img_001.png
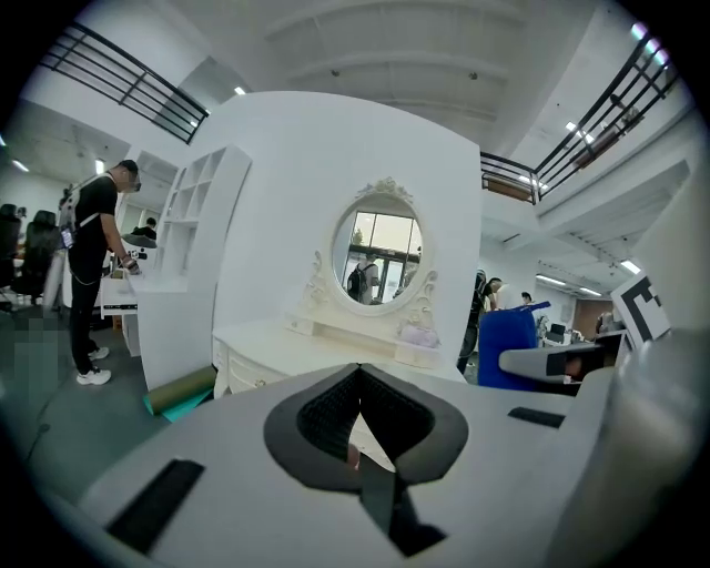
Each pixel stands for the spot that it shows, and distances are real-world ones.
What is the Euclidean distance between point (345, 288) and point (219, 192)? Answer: about 116.3 cm
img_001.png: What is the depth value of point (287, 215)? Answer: about 95.9 cm
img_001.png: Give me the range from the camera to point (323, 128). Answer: about 95.6 cm
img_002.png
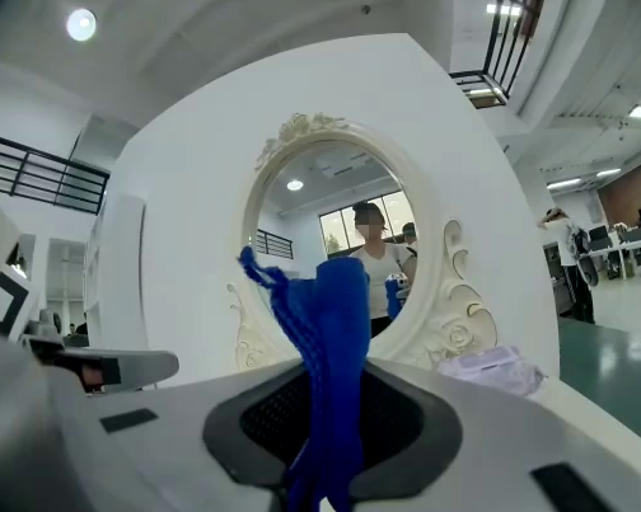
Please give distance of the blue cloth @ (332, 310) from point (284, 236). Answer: about 49.4 cm
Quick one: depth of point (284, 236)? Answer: about 56.4 cm
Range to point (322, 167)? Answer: about 51.8 cm
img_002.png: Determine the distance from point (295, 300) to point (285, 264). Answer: about 46.2 cm
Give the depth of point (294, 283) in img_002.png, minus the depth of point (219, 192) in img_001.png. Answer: -82.7 cm
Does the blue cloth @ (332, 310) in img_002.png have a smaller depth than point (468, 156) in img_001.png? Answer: yes
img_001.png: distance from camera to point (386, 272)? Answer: about 84.1 cm
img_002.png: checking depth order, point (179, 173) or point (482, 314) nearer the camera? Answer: point (482, 314)
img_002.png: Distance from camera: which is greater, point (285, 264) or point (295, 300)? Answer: point (285, 264)
